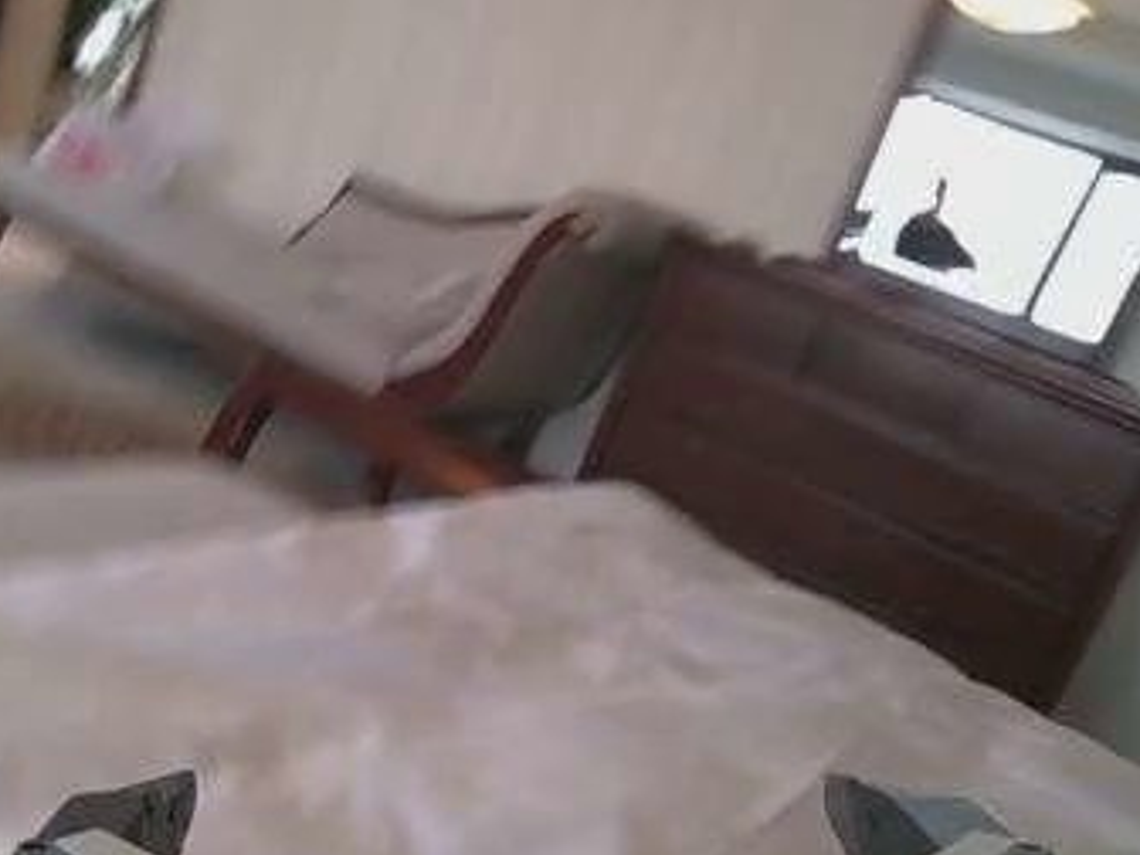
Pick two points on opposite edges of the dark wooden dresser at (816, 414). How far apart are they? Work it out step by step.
True size ≈ 112.6 cm
Edge pixels: (646, 329), (1125, 569)
Apparent size = √((1125 − 646)² + (569 − 329)²) = 536 px
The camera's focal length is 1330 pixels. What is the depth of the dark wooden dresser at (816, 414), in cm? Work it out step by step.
Distance from the camera = focal length × true size ÷ apparent size = 1330 × 112.6 ÷ 536 = 279.4 cm
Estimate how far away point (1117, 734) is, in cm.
307.9
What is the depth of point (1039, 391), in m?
2.668
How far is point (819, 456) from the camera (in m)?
2.899
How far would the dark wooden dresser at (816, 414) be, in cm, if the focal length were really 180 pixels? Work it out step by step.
Distance from the camera = focal length × true size ÷ apparent size = 180 × 112.6 ÷ 536 = 37.8 cm
